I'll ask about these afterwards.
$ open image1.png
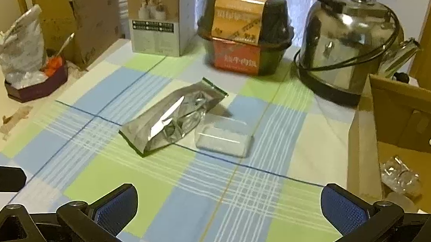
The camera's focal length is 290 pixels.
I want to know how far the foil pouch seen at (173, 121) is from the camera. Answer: Around 0.467 m.
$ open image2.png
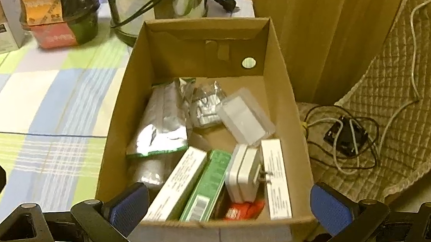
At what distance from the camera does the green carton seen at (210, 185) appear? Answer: 0.342 m, roughly.
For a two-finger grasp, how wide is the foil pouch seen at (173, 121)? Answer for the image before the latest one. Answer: About 0.074 m.
